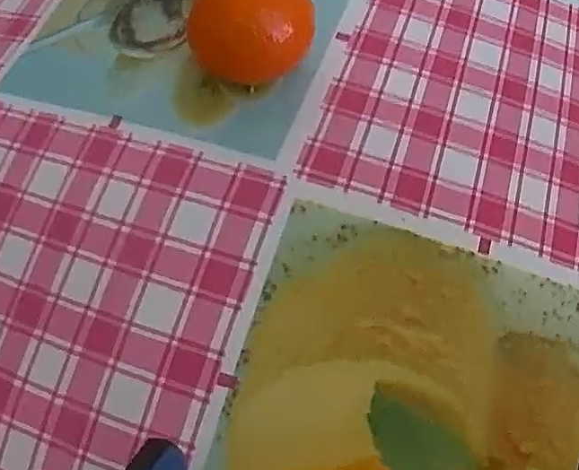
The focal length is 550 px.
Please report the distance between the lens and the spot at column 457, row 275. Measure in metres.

It's about 0.156 metres away.

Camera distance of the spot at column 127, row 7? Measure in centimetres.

I'd say 19.8 centimetres.

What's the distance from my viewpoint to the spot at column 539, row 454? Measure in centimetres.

13.5 centimetres.

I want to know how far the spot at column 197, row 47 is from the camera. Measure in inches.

It's 6.4 inches away.

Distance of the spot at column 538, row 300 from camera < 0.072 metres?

No.

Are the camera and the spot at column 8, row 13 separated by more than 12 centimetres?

Yes.

